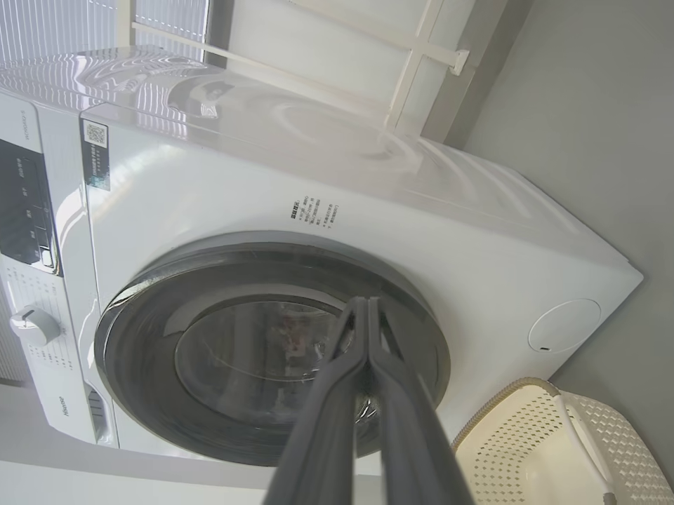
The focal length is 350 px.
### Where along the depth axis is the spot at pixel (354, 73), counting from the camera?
102.2 cm

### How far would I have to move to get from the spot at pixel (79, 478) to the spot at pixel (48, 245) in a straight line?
170.9 cm

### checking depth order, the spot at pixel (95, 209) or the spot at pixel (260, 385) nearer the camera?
the spot at pixel (95, 209)

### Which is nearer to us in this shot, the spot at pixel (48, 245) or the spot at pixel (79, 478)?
the spot at pixel (48, 245)

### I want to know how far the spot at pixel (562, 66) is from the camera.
71.6 cm

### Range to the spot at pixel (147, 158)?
33.2 cm

